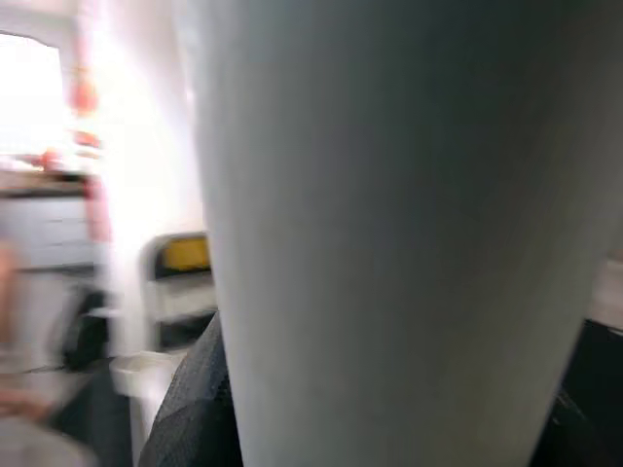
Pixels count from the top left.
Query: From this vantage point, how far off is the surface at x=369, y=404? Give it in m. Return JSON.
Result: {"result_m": 0.054}
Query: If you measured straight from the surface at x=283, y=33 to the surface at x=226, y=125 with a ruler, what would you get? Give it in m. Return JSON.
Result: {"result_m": 0.013}
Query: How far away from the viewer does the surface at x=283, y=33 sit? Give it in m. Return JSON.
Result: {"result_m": 0.040}
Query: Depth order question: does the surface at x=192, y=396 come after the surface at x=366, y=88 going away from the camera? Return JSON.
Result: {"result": true}
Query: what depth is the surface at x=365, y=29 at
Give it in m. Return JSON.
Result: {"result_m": 0.037}
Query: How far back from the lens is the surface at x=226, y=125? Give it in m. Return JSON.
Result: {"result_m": 0.047}
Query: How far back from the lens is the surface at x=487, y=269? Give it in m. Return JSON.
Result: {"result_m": 0.046}
